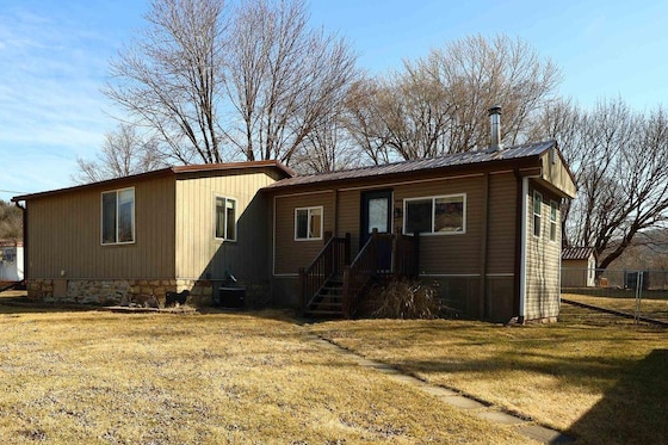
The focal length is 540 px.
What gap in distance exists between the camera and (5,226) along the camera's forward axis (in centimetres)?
4880

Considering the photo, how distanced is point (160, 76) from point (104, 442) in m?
20.7

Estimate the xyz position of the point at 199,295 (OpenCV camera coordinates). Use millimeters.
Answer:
(-3015, 1636, 12080)

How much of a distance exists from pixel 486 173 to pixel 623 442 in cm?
726

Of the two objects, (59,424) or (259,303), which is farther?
(259,303)

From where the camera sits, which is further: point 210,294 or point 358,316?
point 210,294

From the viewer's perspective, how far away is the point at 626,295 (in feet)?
51.1

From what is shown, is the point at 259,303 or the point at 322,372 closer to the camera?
the point at 322,372

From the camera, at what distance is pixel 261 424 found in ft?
12.1

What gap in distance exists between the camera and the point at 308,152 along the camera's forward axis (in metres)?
25.2

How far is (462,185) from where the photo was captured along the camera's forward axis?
35.8 ft

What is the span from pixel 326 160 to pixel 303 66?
16.0 feet

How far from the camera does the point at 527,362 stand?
639cm

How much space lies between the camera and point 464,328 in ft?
29.2

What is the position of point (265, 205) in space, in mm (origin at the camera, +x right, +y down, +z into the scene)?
(-1781, -432, 13998)

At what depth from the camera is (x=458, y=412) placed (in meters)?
4.23

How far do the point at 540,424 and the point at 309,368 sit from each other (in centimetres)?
238

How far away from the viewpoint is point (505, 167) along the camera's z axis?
10200 millimetres

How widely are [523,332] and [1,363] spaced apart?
7.47 meters

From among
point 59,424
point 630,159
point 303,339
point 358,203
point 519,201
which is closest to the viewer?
point 59,424

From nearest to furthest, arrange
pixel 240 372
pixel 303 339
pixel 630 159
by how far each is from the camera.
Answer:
pixel 240 372, pixel 303 339, pixel 630 159

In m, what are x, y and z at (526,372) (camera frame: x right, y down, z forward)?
(2.10, 1.64, 5.81)

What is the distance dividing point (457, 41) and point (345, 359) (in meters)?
20.7
